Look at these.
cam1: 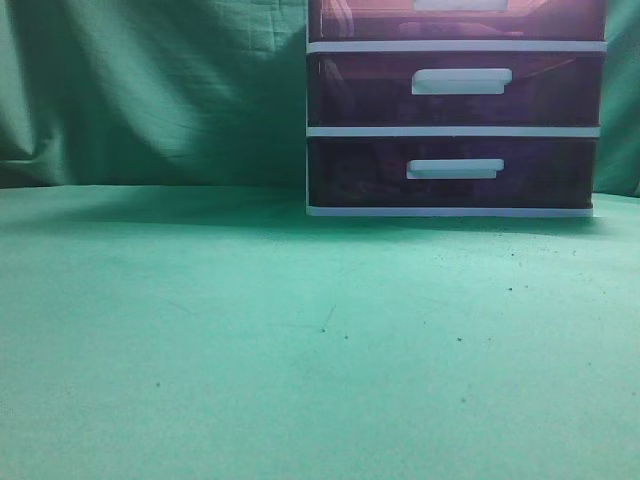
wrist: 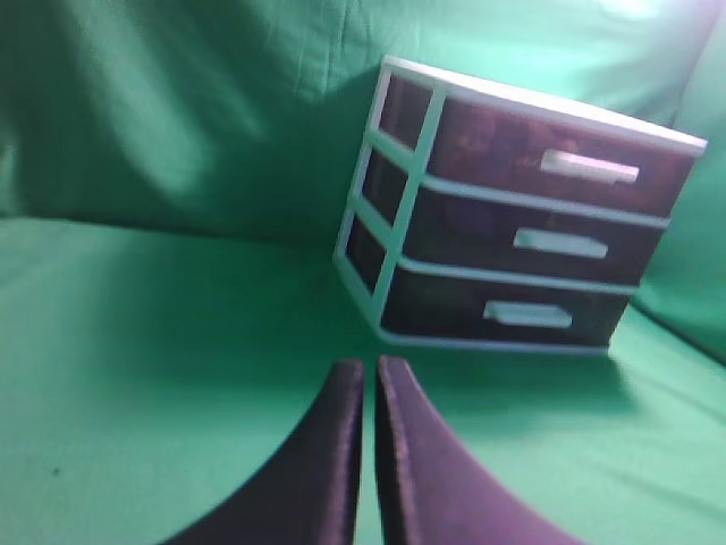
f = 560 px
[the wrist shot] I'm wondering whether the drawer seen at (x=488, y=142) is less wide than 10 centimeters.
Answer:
Yes.
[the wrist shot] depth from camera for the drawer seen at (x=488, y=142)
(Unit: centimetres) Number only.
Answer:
56.5
